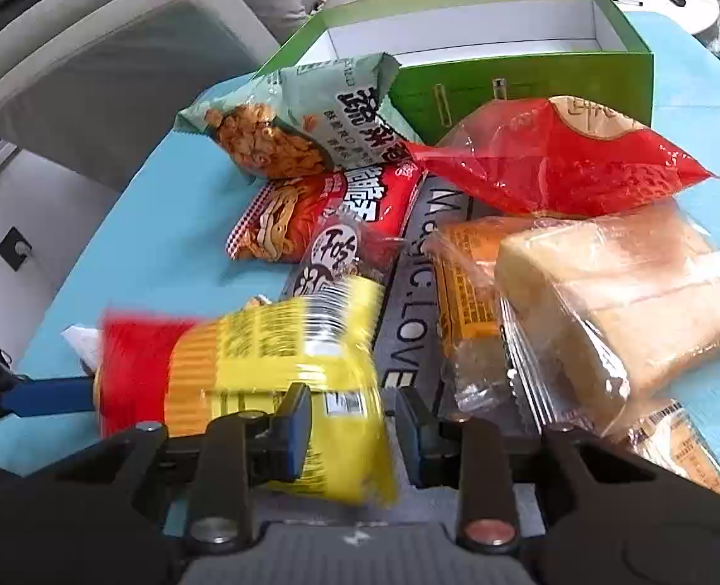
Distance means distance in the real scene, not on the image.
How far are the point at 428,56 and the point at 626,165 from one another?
1.020 ft

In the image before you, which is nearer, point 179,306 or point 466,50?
point 179,306

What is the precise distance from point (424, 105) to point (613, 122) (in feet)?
0.429

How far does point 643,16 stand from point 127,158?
33.16 inches

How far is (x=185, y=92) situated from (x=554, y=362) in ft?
2.064

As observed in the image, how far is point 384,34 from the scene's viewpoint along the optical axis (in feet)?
1.347

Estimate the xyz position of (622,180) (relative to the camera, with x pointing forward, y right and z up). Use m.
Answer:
(0.154, 0.100, 0.042)

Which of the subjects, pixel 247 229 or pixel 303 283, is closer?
pixel 303 283

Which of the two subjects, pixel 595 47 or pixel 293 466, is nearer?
pixel 293 466

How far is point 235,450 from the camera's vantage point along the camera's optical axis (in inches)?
3.12

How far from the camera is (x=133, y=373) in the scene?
16.8cm

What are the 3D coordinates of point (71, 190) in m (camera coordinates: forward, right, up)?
(1.107, -0.801, 0.281)

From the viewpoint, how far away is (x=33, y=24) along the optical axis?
514 mm

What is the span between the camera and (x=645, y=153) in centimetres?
14.5

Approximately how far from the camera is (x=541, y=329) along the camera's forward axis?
13.6 centimetres

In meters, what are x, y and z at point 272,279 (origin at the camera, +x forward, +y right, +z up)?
(0.269, -0.050, 0.008)

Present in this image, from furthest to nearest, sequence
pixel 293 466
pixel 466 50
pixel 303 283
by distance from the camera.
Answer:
1. pixel 466 50
2. pixel 303 283
3. pixel 293 466

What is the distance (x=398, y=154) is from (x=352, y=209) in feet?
0.156

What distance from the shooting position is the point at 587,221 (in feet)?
0.527

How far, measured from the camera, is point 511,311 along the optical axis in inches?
5.79

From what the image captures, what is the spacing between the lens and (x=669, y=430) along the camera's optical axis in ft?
0.412

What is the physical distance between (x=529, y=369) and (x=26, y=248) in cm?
122.9

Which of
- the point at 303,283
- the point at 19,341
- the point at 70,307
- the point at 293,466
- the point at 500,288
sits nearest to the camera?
the point at 293,466
